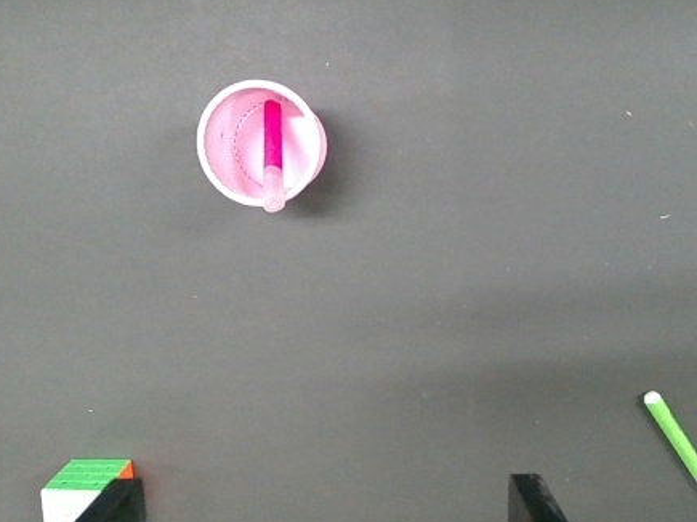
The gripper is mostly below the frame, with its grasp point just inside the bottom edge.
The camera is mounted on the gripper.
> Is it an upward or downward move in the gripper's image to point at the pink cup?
Up
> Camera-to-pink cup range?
About 51.1 centimetres
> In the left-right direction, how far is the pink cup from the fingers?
Left 10.5 centimetres
